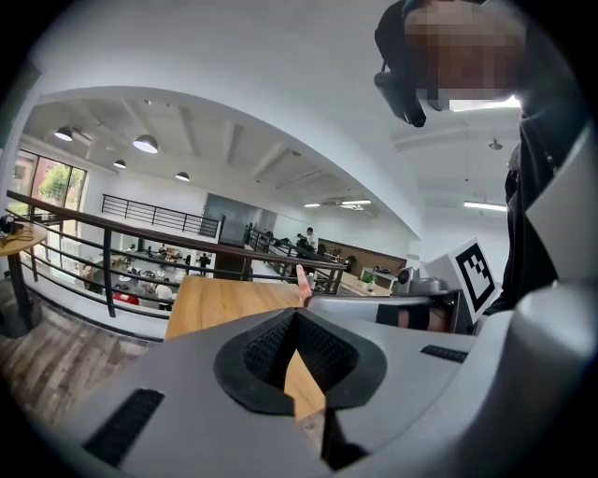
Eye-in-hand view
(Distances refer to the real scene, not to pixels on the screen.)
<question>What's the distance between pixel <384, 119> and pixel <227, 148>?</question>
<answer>roughly 461 centimeters</answer>
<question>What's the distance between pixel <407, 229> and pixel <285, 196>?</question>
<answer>roughly 529 centimeters</answer>
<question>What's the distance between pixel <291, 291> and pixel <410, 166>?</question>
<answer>roughly 350 centimeters</answer>
